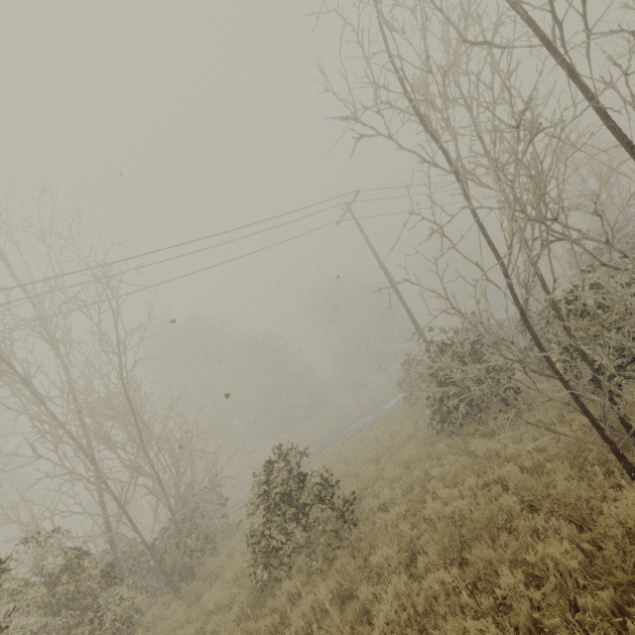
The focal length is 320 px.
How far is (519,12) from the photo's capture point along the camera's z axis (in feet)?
14.5

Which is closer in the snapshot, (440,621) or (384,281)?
(440,621)

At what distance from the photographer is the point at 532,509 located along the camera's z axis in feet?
19.8

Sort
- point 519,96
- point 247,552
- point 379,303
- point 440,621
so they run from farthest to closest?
point 379,303, point 247,552, point 519,96, point 440,621

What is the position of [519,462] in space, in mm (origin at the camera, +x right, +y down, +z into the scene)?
(4665, 3358, 7336)

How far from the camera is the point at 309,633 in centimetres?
575

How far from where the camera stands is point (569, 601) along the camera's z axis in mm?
4062

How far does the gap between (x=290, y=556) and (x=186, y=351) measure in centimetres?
2713

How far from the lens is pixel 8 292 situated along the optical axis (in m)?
11.8

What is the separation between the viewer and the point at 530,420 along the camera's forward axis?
29.4ft

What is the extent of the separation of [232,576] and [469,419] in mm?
9345

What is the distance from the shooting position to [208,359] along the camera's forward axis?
34.2 metres

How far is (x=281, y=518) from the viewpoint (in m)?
7.45

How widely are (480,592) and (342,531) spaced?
442cm

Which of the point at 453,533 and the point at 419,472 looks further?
the point at 419,472

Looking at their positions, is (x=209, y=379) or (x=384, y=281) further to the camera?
(x=384, y=281)

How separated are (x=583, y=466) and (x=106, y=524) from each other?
12.7 m

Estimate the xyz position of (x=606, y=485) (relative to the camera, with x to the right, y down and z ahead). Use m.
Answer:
(4.61, 2.68, 5.06)

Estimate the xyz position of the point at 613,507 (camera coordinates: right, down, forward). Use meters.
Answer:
(4.24, 2.72, 4.55)

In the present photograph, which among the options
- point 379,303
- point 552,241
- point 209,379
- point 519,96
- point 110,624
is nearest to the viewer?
point 552,241

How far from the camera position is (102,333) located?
1081 cm

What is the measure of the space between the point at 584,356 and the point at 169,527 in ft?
39.4

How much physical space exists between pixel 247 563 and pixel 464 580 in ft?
16.1
